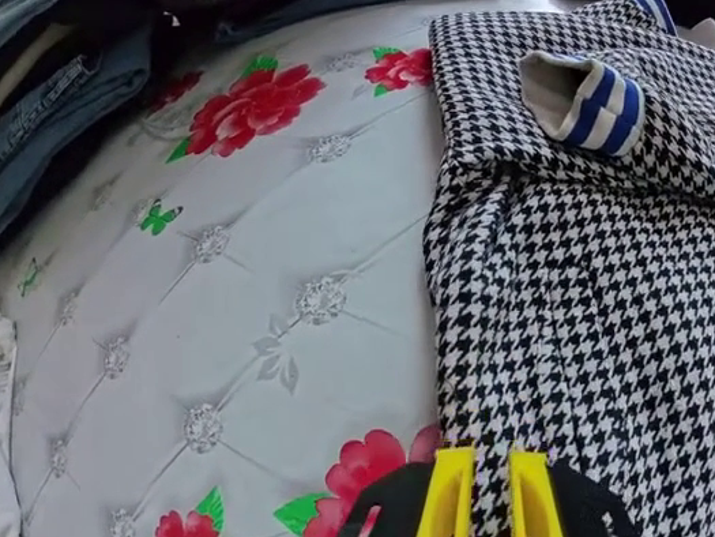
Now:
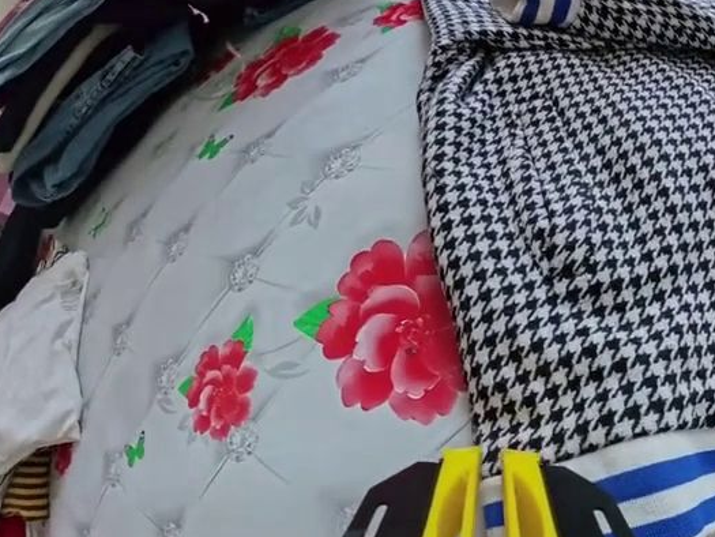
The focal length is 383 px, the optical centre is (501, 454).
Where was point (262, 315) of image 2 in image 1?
[232, 492]
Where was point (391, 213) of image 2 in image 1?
[388, 396]
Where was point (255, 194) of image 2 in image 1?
[210, 314]
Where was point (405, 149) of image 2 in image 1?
[404, 300]
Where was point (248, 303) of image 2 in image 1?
[213, 471]
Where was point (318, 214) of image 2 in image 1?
[293, 372]
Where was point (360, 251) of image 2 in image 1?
[351, 439]
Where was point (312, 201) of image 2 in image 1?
[285, 349]
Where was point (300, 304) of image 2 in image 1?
[280, 492]
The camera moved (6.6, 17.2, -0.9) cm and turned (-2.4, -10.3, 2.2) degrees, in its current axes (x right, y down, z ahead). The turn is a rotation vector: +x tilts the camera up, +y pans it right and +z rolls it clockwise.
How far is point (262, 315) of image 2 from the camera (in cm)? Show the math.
In image 1: (232, 492)
Lens distortion: too large to triangulate
Estimated depth ≈ 33.4 cm
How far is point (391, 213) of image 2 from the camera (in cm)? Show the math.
In image 1: (388, 396)
Lens distortion: too large to triangulate
Estimated depth ≈ 31.9 cm
